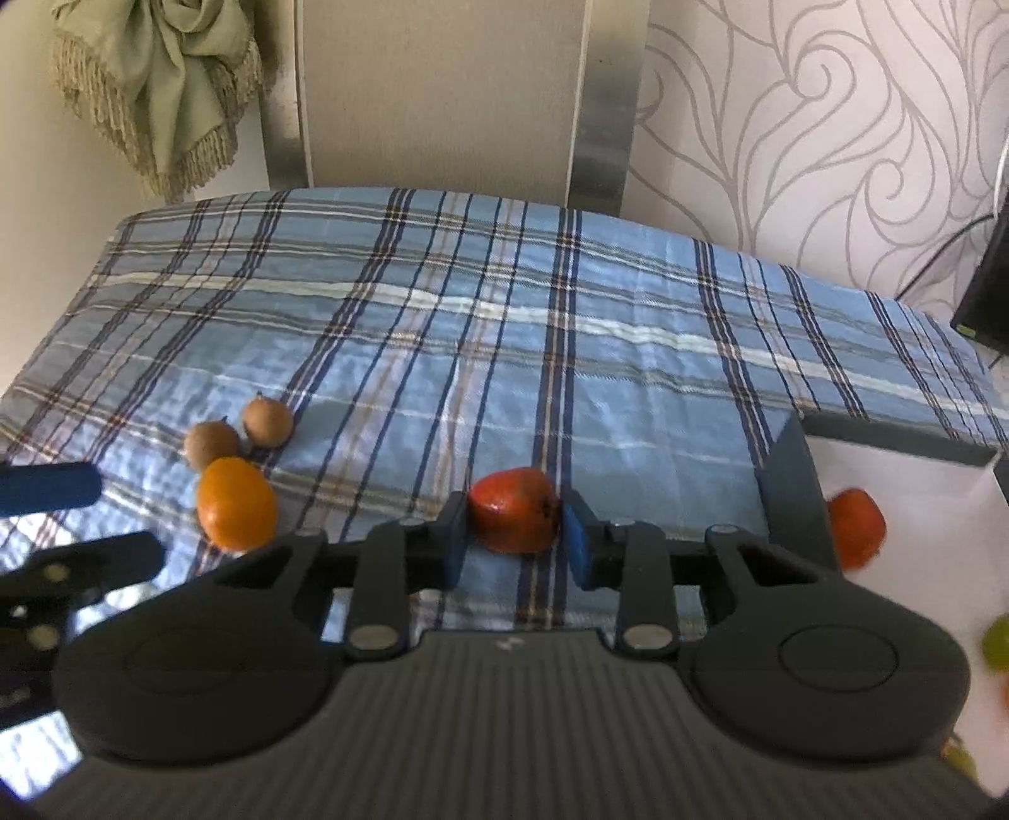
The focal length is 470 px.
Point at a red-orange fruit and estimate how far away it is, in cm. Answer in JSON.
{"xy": [516, 509], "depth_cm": 13.0}
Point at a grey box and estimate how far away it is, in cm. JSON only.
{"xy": [796, 486], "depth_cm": 15.5}
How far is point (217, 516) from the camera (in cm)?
13.8
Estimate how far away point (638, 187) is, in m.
0.459
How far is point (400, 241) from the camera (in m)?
0.315
